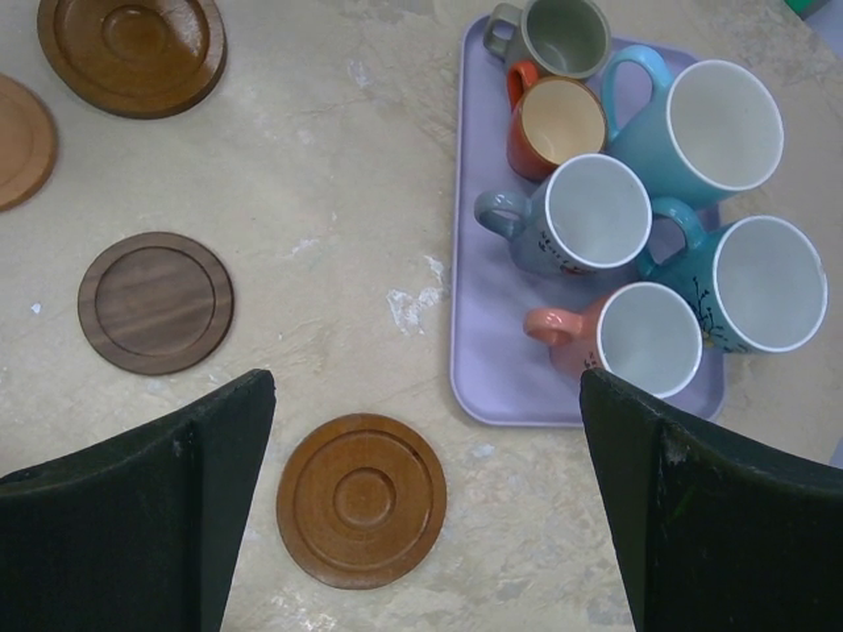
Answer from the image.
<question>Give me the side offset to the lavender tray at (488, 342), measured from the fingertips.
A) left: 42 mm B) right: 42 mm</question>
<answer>B)</answer>
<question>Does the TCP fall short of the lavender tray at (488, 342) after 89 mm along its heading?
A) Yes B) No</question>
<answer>A)</answer>
